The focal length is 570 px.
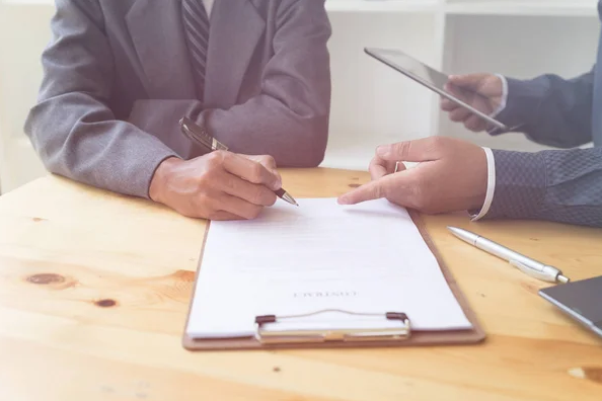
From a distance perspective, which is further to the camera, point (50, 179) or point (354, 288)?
point (50, 179)

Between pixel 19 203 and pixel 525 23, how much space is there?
141 centimetres

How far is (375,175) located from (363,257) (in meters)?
0.23

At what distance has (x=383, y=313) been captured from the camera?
489 millimetres

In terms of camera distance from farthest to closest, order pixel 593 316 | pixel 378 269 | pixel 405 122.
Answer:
1. pixel 405 122
2. pixel 378 269
3. pixel 593 316

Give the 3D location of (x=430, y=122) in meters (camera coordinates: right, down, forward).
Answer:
(0.34, -0.21, 1.52)

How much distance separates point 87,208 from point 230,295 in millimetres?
325

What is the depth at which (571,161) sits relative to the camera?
709 millimetres

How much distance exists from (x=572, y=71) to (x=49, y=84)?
138 centimetres

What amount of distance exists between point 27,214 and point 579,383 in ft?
2.11

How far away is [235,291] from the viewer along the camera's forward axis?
0.53 metres

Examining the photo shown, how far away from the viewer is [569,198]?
70cm

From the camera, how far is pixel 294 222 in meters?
0.70

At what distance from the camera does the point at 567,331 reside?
1.59 feet

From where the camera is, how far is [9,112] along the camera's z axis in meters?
1.69

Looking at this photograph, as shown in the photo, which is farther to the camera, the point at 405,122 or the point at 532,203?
the point at 405,122

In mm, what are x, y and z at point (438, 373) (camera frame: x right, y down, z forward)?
(104, 130, 429)

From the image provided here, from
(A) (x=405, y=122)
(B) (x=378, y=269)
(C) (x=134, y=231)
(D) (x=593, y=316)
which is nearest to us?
(D) (x=593, y=316)

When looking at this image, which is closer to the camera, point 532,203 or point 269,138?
point 532,203

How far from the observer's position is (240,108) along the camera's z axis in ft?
3.15

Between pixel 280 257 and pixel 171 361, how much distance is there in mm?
189

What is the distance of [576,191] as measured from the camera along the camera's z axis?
0.70 m

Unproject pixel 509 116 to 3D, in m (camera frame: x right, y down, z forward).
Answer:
(0.41, -0.16, 1.11)
